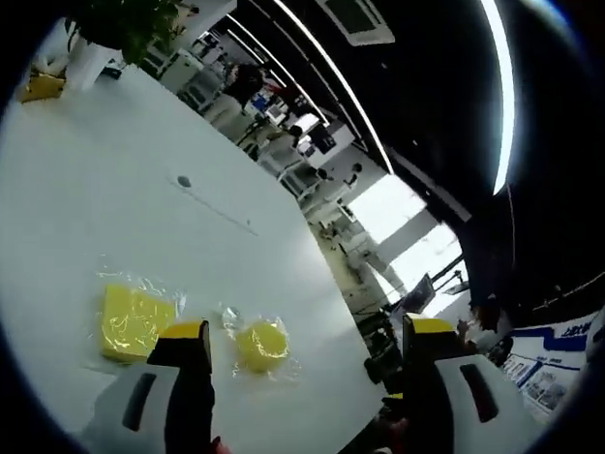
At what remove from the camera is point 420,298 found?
2.668 ft

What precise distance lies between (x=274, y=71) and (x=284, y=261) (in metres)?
6.88

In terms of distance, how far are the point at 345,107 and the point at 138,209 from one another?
6.13 meters

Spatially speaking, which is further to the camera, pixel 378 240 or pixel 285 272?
pixel 378 240

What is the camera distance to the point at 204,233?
14.91 inches

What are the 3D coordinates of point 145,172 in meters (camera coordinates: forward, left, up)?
(0.313, 0.317, 0.108)

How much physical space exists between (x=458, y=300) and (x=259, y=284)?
4.55m

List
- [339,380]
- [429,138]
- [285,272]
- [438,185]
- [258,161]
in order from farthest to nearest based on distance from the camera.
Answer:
[438,185]
[429,138]
[258,161]
[285,272]
[339,380]

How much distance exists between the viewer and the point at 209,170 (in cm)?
56.0

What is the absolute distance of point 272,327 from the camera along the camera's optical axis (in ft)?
1.01

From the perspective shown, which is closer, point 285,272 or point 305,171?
point 285,272

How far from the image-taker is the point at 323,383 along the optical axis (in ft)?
1.12

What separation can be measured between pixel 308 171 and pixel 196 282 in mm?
3016

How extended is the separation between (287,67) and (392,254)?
642.4 cm

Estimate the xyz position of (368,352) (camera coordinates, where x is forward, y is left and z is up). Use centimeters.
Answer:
(62.3, -23.9, -46.3)

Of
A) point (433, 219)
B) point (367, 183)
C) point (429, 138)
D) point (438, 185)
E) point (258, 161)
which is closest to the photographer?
point (258, 161)

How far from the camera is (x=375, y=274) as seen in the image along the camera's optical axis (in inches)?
85.57

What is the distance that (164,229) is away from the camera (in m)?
0.29

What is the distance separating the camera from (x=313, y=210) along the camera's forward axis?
12.643 feet

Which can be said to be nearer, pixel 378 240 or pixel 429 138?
pixel 429 138

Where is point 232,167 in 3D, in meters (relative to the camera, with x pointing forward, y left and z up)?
(0.735, 0.269, 0.226)

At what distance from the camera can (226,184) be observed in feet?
1.96

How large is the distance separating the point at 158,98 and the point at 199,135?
0.25 m
